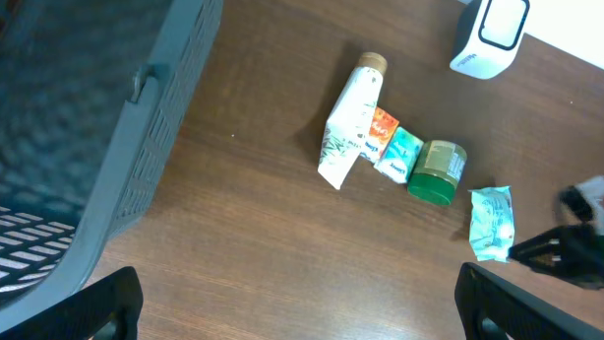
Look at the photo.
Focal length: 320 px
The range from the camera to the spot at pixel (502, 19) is 50.9 cm.
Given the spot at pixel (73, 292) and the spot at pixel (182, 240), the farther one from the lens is the spot at pixel (182, 240).
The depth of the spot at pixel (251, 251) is 45.6 cm.
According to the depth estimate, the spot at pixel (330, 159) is 44.6 cm from the camera.
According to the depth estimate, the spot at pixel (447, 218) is 52.8 cm from the camera.
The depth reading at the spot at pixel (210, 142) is 46.2 cm.
